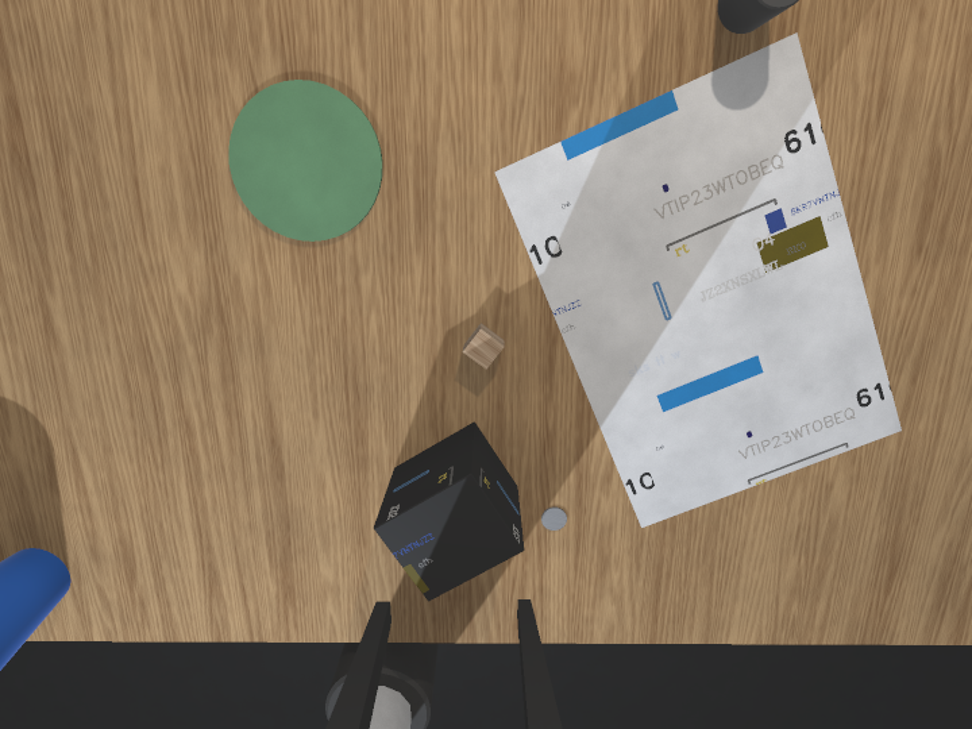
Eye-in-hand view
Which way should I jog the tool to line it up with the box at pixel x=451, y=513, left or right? left
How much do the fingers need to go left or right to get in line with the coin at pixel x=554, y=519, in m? right 0.064 metres
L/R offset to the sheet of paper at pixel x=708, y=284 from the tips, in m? right 0.168 metres
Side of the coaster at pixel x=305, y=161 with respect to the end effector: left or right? left
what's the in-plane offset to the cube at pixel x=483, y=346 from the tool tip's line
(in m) right 0.008 metres, then up 0.009 metres
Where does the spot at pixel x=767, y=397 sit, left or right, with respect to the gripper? right
